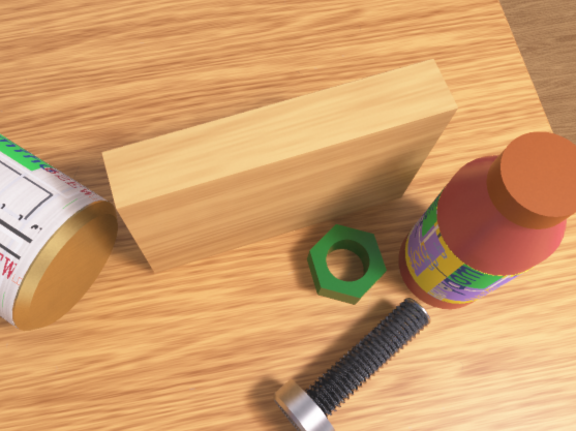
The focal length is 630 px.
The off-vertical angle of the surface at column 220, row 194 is 0 degrees.
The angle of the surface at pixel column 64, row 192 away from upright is 46 degrees.
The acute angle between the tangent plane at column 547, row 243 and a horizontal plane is 68 degrees.
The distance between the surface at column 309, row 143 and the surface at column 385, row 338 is 0.104 metres.
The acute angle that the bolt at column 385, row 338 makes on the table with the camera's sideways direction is 41 degrees.
